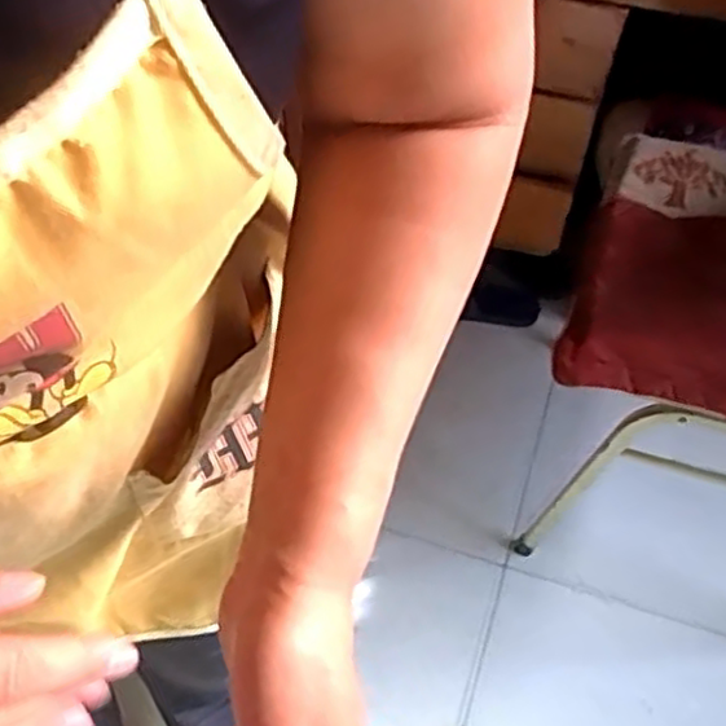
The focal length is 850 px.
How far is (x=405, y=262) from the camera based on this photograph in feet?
1.07

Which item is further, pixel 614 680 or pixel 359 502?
pixel 614 680

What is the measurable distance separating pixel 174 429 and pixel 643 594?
1.10 metres

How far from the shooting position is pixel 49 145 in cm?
15.5

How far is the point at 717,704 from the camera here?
1190 millimetres

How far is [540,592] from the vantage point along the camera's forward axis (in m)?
1.27

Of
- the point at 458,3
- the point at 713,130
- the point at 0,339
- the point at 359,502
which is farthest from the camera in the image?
the point at 713,130

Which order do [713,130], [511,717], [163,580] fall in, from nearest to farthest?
1. [163,580]
2. [511,717]
3. [713,130]

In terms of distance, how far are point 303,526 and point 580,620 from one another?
104.1 cm

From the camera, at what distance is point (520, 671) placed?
118.9cm

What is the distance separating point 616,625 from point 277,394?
3.456 ft

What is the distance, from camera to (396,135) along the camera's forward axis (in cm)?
32.1

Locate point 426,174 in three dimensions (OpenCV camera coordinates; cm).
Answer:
(2.3, -6.9, 32.3)

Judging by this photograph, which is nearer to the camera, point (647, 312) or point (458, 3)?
point (458, 3)

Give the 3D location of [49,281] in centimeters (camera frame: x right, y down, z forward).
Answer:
(-6.7, -1.7, 17.8)

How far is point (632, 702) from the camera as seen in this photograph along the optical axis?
1.18 m

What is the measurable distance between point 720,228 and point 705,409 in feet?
0.87

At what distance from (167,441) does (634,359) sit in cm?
70.2

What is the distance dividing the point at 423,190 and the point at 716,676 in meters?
1.13

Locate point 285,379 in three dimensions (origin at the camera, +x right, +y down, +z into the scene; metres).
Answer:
(-0.033, 0.008, 0.346)

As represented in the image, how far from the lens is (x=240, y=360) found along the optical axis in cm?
39.5

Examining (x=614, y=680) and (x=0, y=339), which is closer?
(x=0, y=339)

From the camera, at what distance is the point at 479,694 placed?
115.7 cm
